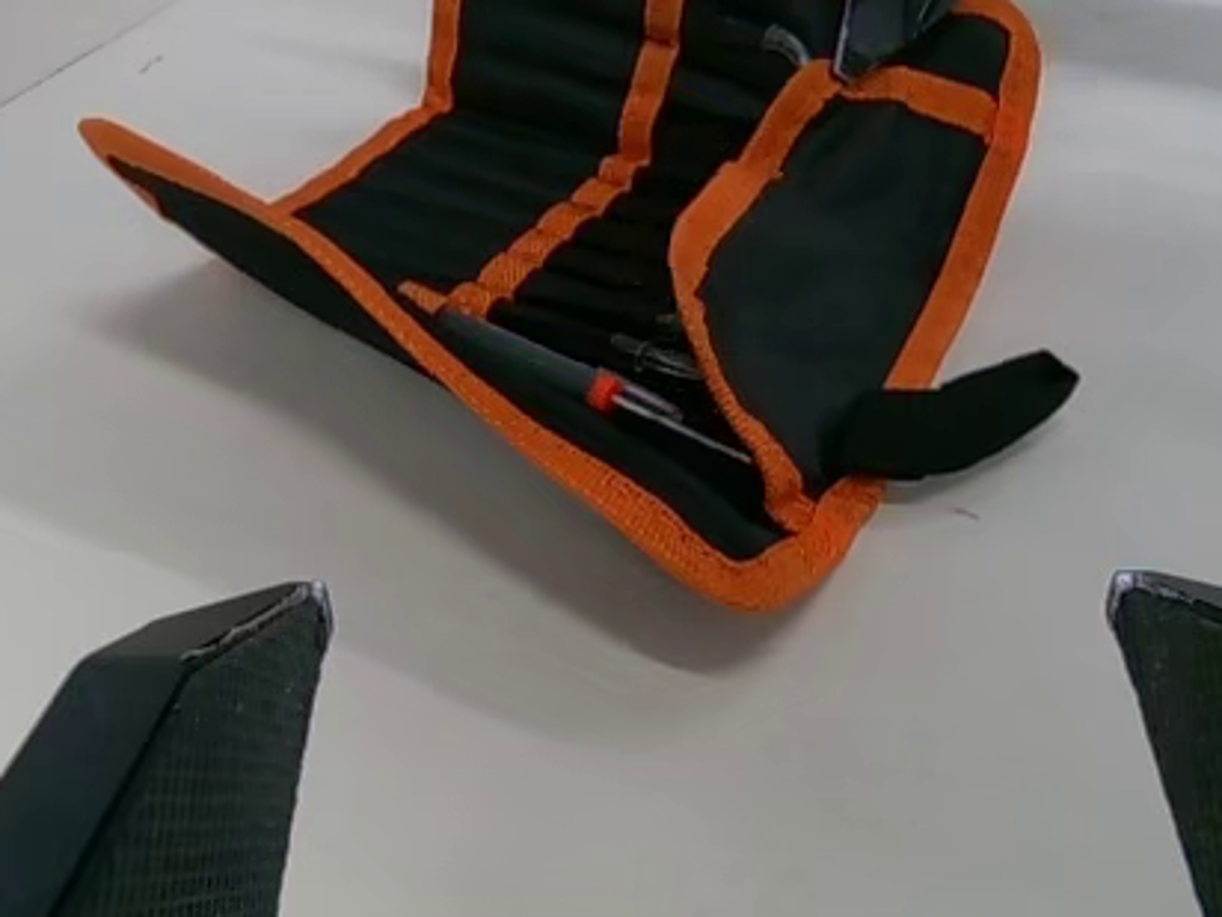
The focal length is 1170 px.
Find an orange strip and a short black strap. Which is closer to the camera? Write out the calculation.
Orange strip: at (606, 185), depth ≈ 30.3 cm
Short black strap: at (903, 431), depth ≈ 23.1 cm
Compare the depths: 23.1 < 30.3
Answer: short black strap
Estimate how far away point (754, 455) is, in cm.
22.1
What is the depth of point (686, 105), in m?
0.304
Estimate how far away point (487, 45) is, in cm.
31.9
